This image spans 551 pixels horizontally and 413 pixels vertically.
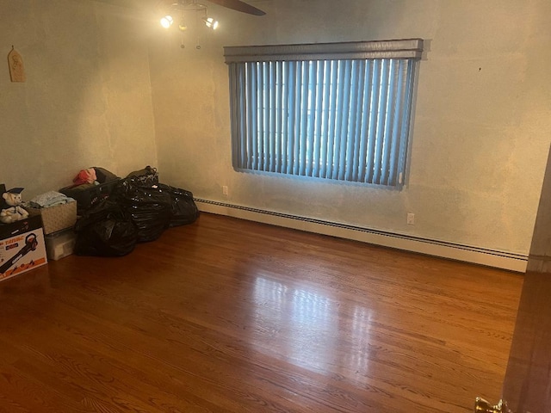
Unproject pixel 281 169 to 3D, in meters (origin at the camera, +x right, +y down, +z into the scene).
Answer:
(0.06, -0.40, 4.41)

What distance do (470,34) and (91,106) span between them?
372 cm

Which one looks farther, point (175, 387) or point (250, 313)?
point (250, 313)

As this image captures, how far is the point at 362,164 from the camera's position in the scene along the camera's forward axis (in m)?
3.91

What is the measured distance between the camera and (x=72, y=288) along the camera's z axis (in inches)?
127

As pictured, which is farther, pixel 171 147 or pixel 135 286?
pixel 171 147

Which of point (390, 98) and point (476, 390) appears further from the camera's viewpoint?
point (390, 98)

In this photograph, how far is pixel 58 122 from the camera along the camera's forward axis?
13.2 feet

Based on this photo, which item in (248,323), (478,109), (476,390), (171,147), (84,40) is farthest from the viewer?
(171,147)

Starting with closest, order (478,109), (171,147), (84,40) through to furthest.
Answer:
(478,109), (84,40), (171,147)

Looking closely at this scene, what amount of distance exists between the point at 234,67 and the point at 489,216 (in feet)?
9.59

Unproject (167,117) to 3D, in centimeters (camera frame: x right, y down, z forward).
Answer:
(-134, -111, 502)

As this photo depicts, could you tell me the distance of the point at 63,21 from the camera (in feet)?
12.9

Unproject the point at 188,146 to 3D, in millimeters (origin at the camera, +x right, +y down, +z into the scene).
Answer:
(-1077, -737, 4984)

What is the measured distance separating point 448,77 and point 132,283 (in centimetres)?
316

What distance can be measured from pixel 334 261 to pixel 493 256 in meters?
1.40

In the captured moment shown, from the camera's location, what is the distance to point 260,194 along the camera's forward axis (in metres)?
4.69

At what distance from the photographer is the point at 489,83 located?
3287 mm

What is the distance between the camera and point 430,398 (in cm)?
213

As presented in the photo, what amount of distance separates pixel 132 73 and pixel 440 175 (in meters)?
3.59

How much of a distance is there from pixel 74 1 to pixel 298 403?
4.14m

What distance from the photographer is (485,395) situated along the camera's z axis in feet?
7.05

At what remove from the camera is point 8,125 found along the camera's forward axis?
3592mm
